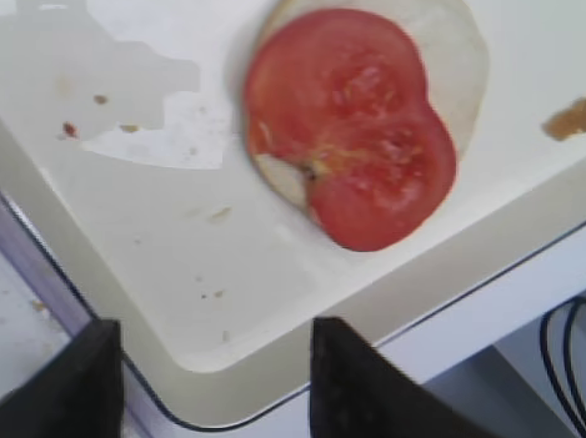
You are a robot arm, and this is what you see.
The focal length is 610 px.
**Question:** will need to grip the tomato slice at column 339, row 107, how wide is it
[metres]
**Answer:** 0.054 m

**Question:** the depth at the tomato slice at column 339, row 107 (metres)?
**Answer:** 0.206 m

